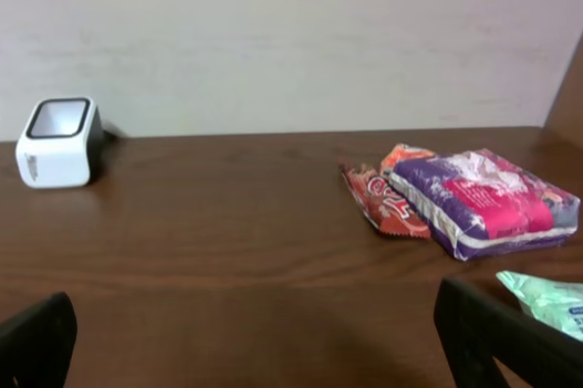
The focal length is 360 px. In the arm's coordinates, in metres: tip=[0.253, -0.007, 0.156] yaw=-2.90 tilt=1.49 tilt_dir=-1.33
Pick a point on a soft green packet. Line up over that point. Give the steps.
Soft green packet: pixel (562, 304)
Spot straight below the gripper: below the picture
Error right in the picture ≈ 0.221 m
Error up in the picture ≈ 0.115 m
Picture right, in the arm's axes = (cos(yaw), sin(yaw)) = (cos(-2.90), sin(-2.90)) = (-0.971, -0.239)
Picture up, in the arm's axes = (-sin(yaw), cos(yaw)) = (0.239, -0.971)
Move = error right × picture right + error up × picture up = 0.221 × (-0.971, -0.239) + 0.115 × (0.239, -0.971) = (-0.187, -0.164) m
Target = tip + move = (0.253, -0.007) + (-0.187, -0.164) = (0.066, -0.171) m
Length of the move = √((-0.187)² + (-0.164)²) = 0.249 m
Lined up already (within 0.02 m)? 0.249 ≥ 0.02, so no
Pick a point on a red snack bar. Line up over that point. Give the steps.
Red snack bar: pixel (387, 211)
Spot straight below the gripper: below the picture
Error right in the picture ≈ 0.143 m
Error up in the picture ≈ 0.244 m
Picture right, in the arm's axes = (cos(yaw), sin(yaw)) = (cos(-2.90), sin(-2.90)) = (-0.971, -0.239)
Picture up, in the arm's axes = (-sin(yaw), cos(yaw)) = (0.239, -0.971)
Move = error right × picture right + error up × picture up = 0.143 × (-0.971, -0.239) + 0.244 × (0.239, -0.971) = (-0.081, -0.271) m
Target = tip + move = (0.253, -0.007) + (-0.081, -0.271) = (0.172, -0.278) m
Length of the move = √((-0.081)² + (-0.271)²) = 0.283 m
Lined up already (within 0.02 m)? 0.283 ≥ 0.02, so no
